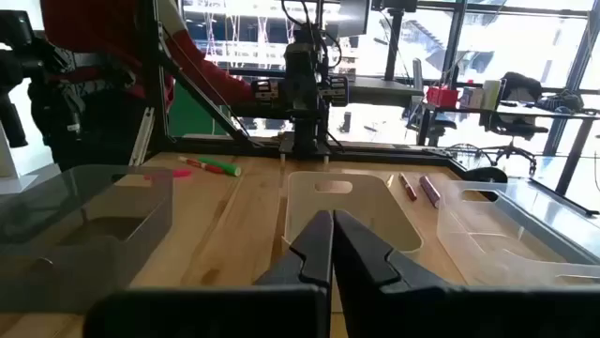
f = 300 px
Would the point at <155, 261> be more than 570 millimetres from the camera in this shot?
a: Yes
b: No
b: No
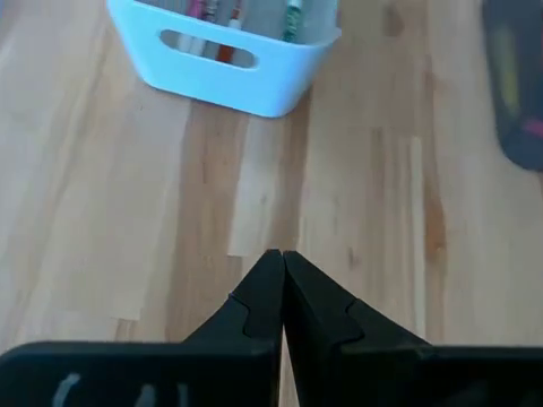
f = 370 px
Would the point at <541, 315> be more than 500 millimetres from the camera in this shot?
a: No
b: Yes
a: No
